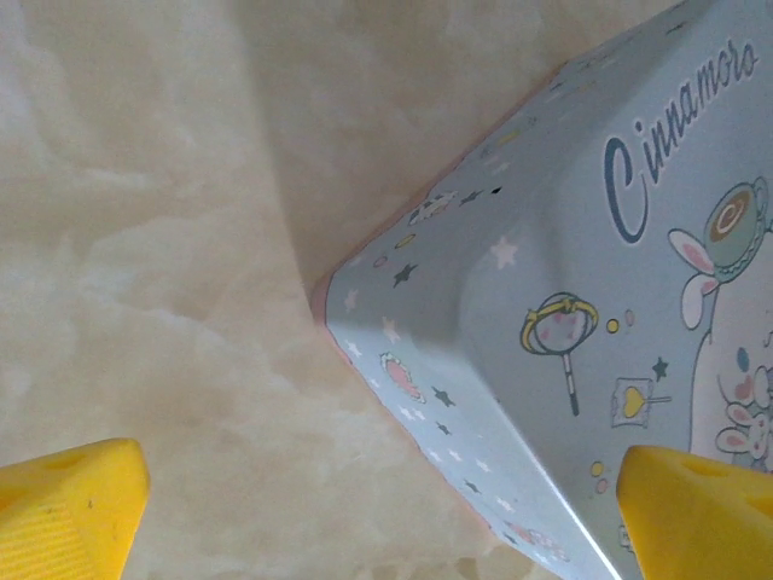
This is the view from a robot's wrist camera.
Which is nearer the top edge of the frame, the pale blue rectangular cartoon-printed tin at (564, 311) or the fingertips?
the pale blue rectangular cartoon-printed tin at (564, 311)
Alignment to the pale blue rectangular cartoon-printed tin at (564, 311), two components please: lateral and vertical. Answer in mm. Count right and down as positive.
[+36, -25]
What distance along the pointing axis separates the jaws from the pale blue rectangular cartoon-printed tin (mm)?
18
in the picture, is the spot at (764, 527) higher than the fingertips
no
